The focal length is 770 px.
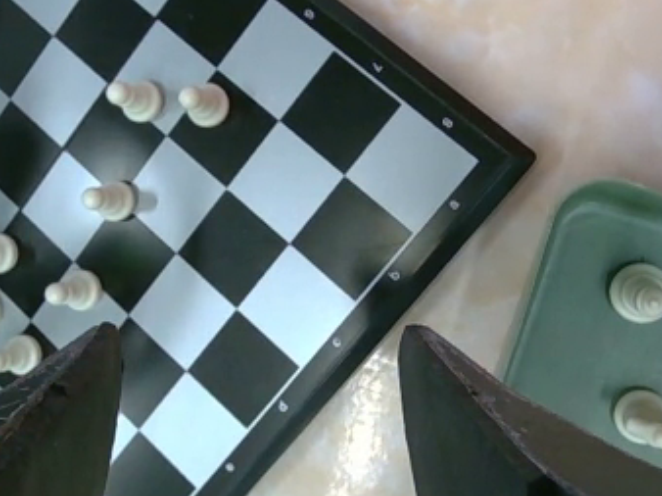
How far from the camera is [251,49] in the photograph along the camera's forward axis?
27.8 cm

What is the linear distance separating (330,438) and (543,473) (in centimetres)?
21.8

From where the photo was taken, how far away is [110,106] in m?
0.292

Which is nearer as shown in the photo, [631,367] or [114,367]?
[114,367]

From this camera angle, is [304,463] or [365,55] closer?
[365,55]

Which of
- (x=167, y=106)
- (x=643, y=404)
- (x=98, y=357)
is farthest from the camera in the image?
(x=167, y=106)

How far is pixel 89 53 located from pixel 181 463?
16.2 cm

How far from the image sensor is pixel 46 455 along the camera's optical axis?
9.6 centimetres

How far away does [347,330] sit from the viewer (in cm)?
27.3

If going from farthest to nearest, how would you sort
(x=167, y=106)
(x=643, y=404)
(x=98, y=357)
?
(x=167, y=106)
(x=643, y=404)
(x=98, y=357)

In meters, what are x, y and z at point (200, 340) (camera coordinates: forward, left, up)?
(0.286, 0.049, -0.034)

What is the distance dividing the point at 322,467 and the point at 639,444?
11.2 centimetres

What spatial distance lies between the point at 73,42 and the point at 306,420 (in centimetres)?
17.1

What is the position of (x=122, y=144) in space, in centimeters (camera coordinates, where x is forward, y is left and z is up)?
(29.1, 8.1, 4.0)

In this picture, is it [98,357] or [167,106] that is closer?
[98,357]

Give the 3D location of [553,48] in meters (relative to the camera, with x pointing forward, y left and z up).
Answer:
(0.270, -0.077, 0.069)

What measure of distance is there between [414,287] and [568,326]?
55 mm

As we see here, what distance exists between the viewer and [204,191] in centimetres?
28.4

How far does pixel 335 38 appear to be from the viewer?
27.1 cm

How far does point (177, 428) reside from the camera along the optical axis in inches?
11.40

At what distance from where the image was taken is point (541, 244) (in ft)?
0.894

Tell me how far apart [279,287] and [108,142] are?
88 mm

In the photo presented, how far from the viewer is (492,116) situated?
0.275 m
